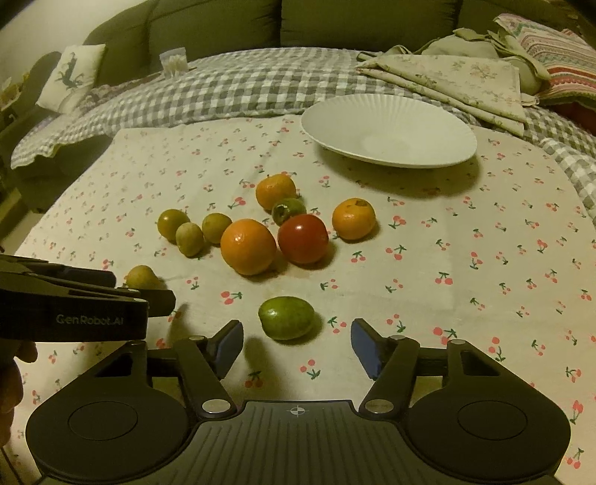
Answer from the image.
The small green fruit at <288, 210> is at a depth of two hundred seventeen millimetres.
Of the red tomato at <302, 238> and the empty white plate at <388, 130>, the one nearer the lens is the red tomato.
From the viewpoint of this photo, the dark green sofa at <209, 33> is seven hundred twenty-one millimetres away.
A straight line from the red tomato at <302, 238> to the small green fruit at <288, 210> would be thirty-four millimetres long.
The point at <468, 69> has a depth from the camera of three hundred seventy-nine millimetres.
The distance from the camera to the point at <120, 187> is three hundred thirty-two millimetres.
